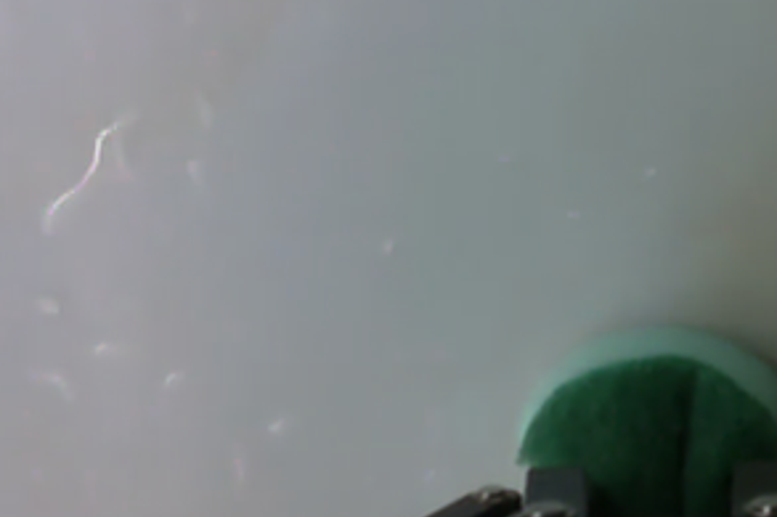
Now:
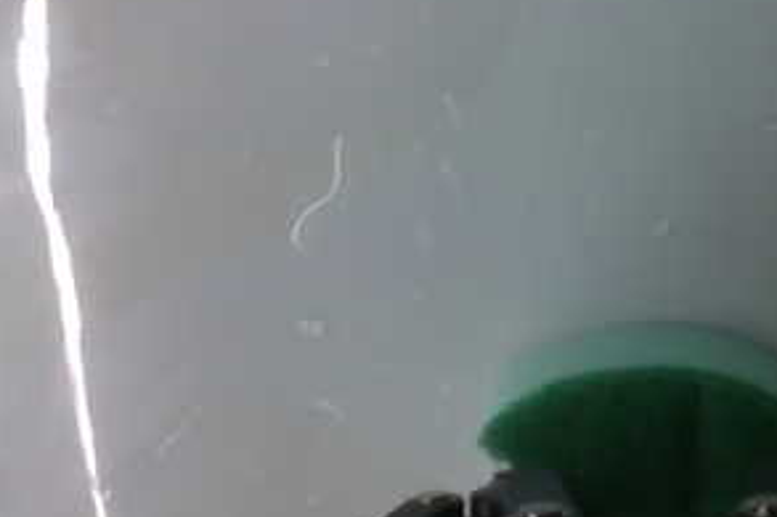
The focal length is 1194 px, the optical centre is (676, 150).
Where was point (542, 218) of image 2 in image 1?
[264, 228]
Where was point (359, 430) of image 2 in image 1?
[68, 414]
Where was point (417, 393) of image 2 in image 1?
[126, 384]
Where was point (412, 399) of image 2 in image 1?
[121, 389]
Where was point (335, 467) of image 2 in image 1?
[41, 447]
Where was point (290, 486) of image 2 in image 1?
out of view
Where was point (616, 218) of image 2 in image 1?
[333, 236]
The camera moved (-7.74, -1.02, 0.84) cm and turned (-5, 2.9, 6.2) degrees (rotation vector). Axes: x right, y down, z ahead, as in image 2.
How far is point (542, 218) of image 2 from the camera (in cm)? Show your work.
Same point in image 1: (264, 228)
Lens distortion: small
Without the rotation = (264, 228) rotated by (5, -2.9, -6.2) degrees = (202, 172)
Parallax in x = 202 − 542 = -340 px
Pixels from centre = 202 − 676 = -474 px
Depth = (focal length × move right − pixels from centre × move ahead) / parallax = (1194 × (-7.74) − (-474) × 0.84) / (-340) = (-9241.56 − (-398.16)) / (-340) = -8843.4 / (-340) = 26.0 cm
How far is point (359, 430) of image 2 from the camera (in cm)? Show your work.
Same point in image 1: (68, 414)
Lens distortion: small
Without the rotation = (68, 414) rotated by (5, -2.9, -6.2) degrees = (29, 380)
Parallax in x = 29 − 359 = -330 px
Pixels from centre = 29 − 676 = -647 px
Depth = (focal length × move right − pixels from centre × move ahead) / parallax = (1194 × (-7.74) − (-647) × 0.84) / (-330) = (-9241.56 − (-543.48)) / (-330) = -8698.08 / (-330) = 26.4 cm
